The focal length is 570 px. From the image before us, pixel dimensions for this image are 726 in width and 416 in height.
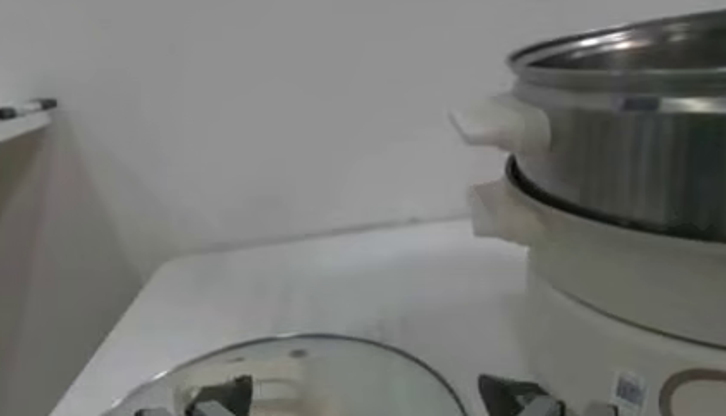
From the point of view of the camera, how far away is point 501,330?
473 millimetres

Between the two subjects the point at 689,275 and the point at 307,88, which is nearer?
the point at 689,275

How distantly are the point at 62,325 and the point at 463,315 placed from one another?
58.3cm

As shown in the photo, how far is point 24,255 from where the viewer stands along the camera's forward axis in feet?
2.408

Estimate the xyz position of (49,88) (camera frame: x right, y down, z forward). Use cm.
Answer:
(-37.7, -14.3, 66.9)

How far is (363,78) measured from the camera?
0.670 metres

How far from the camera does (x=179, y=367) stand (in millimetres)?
474

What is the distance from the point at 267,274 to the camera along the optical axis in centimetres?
64.0

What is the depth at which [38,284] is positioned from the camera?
2.450 feet

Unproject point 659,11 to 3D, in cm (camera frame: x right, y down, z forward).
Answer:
(32.5, -21.4, 65.1)

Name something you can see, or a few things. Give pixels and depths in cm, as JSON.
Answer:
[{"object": "lid", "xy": [283, 384], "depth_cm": 34.0}]

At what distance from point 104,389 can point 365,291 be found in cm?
25.8

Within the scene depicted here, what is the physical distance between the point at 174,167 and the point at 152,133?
0.049 metres

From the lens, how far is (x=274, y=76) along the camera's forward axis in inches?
26.29

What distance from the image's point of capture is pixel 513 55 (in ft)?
1.301

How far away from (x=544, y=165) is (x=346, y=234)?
16.49 inches

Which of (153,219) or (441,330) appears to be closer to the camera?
(441,330)

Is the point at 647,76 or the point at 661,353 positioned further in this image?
the point at 661,353
